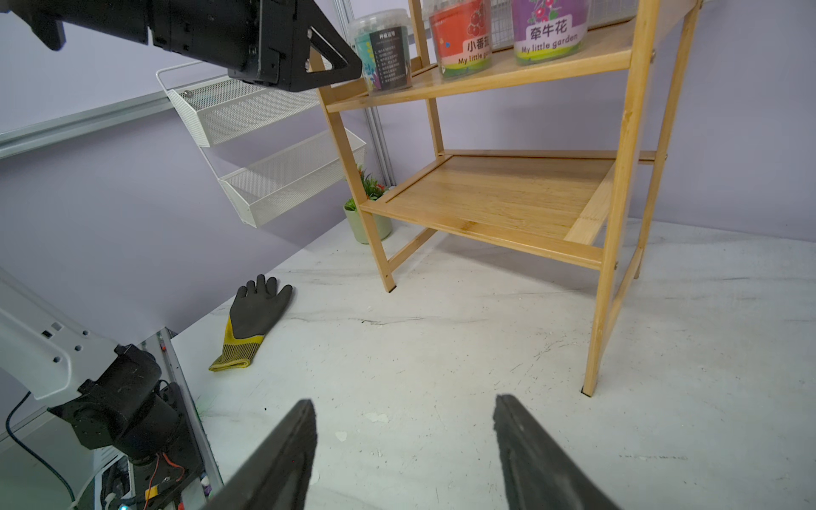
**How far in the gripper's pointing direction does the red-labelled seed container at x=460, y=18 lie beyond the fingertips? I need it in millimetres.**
Approximately 253 millimeters

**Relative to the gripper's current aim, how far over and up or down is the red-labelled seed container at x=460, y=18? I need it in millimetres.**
Right: 49 millimeters, then up: 146 millimeters

